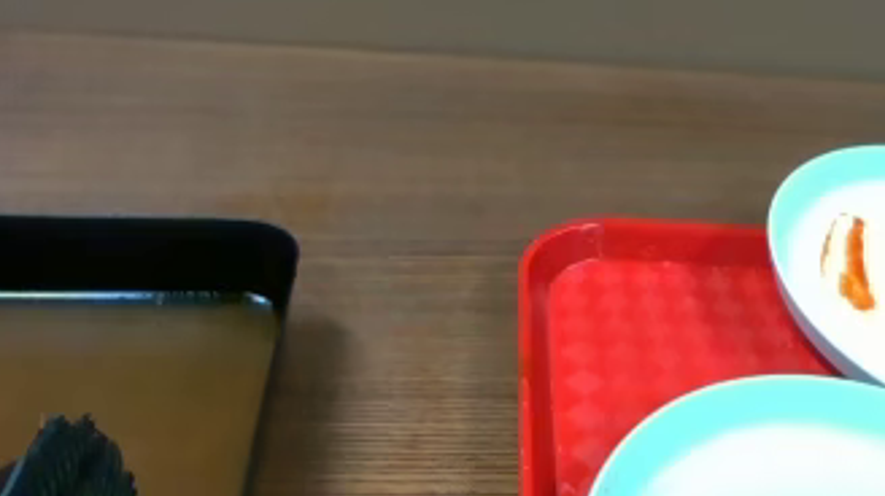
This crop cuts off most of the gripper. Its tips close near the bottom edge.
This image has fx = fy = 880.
In the pointing direction, the distance still to close between the jaws and the tray at (x=654, y=316) is 24.4 cm.
The lateral offset of the tray at (x=654, y=316) from the gripper fingertips is 4.0 cm to the right.
